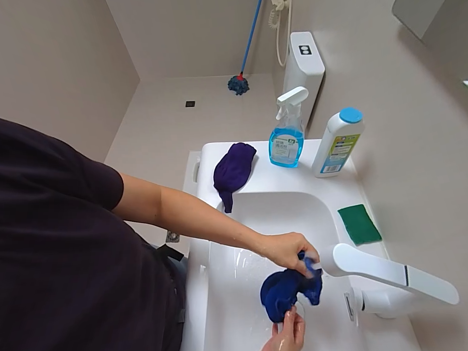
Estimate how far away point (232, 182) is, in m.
0.665
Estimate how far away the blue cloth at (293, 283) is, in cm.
46.2
